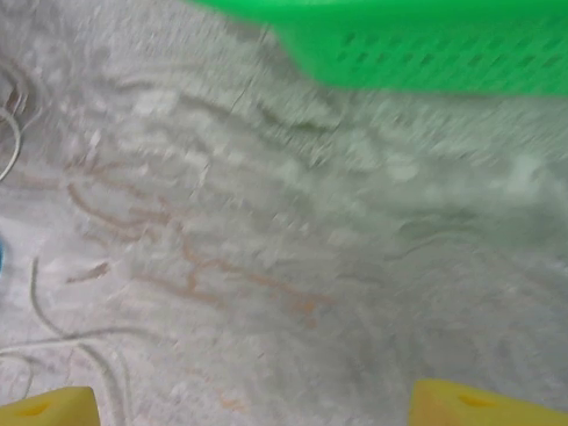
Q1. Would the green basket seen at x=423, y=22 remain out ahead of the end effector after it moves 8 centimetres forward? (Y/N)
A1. N

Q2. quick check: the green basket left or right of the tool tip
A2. right

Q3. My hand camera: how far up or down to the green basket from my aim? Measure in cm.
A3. 7.1 up

